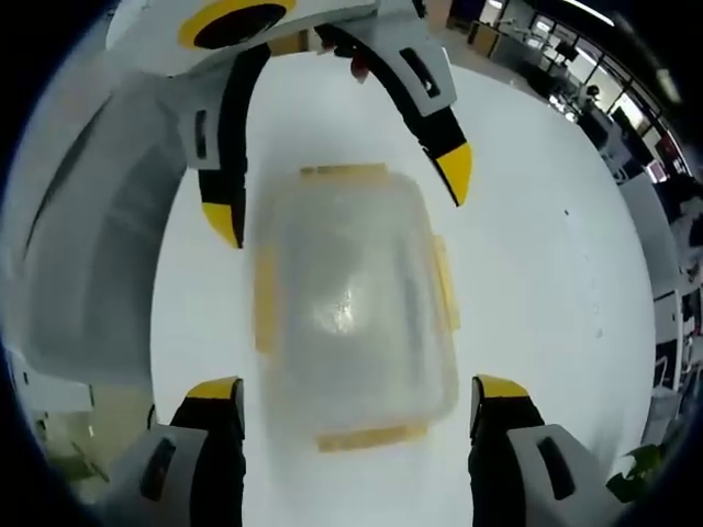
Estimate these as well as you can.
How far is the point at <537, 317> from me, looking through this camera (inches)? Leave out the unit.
7.9

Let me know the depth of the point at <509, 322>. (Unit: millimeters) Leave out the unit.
198

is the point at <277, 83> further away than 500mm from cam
no

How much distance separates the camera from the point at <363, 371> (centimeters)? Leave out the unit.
18.1

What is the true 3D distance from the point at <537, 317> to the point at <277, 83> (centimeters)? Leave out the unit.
54.2

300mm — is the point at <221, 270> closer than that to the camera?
yes

